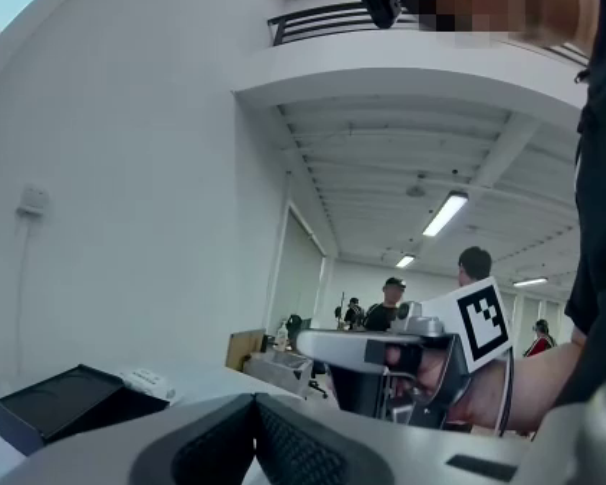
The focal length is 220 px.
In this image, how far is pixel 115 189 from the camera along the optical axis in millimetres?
654

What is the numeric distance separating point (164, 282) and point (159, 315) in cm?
16.9

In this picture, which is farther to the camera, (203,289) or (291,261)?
(291,261)

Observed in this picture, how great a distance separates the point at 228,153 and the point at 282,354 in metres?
1.809

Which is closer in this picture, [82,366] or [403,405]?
[403,405]

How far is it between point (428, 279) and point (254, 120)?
483.7cm

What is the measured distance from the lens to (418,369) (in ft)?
0.533

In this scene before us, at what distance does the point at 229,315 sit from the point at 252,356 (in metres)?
0.517

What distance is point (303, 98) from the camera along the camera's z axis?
143.4 centimetres

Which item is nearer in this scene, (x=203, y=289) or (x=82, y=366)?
(x=82, y=366)

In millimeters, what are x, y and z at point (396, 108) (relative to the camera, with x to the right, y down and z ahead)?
(779, -1086, 1697)

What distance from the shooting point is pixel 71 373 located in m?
0.249

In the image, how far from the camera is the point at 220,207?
1.327 metres

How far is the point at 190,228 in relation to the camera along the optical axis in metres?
1.071

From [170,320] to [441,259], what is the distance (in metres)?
5.137

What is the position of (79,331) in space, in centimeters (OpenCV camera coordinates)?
(-78.6, 28.7, 47.1)

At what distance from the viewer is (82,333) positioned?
18.89 inches

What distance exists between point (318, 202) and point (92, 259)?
2953 mm

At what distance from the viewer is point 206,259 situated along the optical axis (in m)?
1.206

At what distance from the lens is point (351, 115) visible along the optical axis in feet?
6.101

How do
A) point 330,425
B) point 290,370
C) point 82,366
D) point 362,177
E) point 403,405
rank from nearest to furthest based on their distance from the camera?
point 330,425 < point 403,405 < point 82,366 < point 290,370 < point 362,177

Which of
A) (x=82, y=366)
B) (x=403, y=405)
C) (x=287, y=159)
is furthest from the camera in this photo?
(x=287, y=159)

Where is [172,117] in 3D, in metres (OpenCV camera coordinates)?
(-0.595, -0.651, 0.907)
